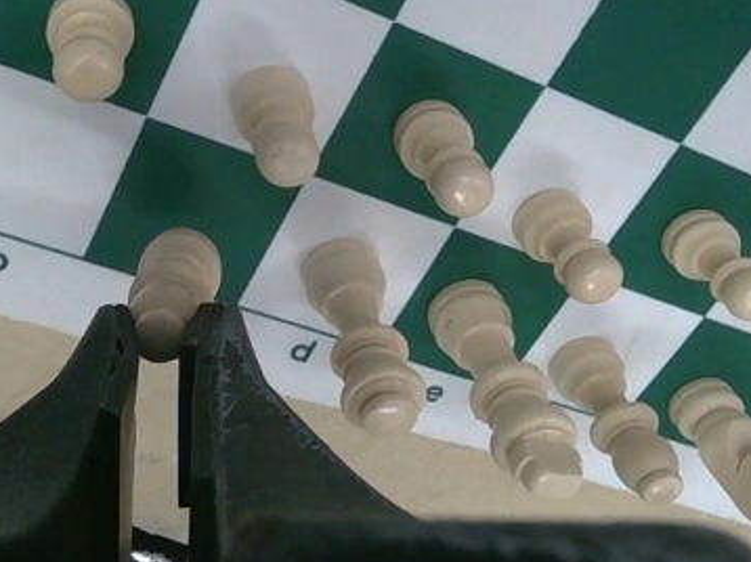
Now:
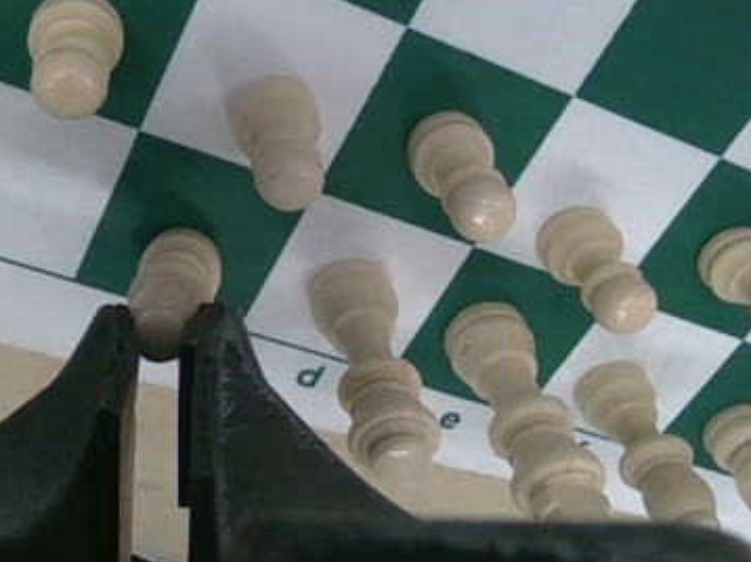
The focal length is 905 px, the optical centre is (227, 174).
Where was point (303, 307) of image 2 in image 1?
[297, 283]
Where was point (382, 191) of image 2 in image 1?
[371, 174]
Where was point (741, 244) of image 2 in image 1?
[701, 224]
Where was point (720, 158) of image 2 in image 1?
[680, 144]
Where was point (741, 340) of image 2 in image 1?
[703, 317]
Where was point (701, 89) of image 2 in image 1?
[662, 80]
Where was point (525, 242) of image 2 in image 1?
[502, 223]
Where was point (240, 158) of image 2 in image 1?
[240, 143]
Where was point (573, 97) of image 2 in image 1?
[546, 87]
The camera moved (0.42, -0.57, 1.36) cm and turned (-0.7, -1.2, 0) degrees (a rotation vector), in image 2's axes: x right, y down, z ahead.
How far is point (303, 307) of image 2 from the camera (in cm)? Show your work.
Same point in image 1: (297, 283)
Lens distortion: small
Corrected for the turn = (297, 283) rotated by (0.7, 1.2, 0) degrees = (316, 272)
Disparity in y = 272 - 307 = -35 px
Pixels from centre = 272 - 174 = 98 px
Depth = (focal length * move down - pixels from centre * move ahead) / disparity = (905 * (-0.57) - 98 * 1.36) / (-35) = (-515.85 - 133.28) / (-35) = -649.13 / (-35) = 18.5 cm
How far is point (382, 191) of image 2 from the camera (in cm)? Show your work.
Same point in image 1: (371, 174)
Lens distortion: small
Corrected for the turn = (371, 174) rotated by (0.7, 1.2, 0) degrees = (391, 163)
Disparity in y = 163 - 191 = -28 px
Pixels from centre = 163 - 174 = -11 px
Depth = (focal length * move down - pixels from centre * move ahead) / disparity = (905 * (-0.57) - (-11) * 1.36) / (-28) = (-515.85 - (-14.96)) / (-28) = -500.89 / (-28) = 17.9 cm
